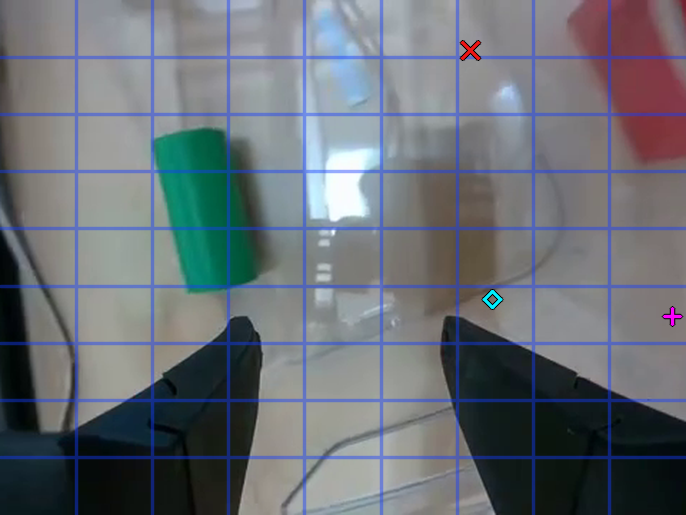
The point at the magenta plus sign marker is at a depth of 18.2 cm.
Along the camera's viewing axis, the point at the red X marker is 17.9 cm out.
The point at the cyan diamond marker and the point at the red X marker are 9.6 cm apart.
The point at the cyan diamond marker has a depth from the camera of 19.1 cm.
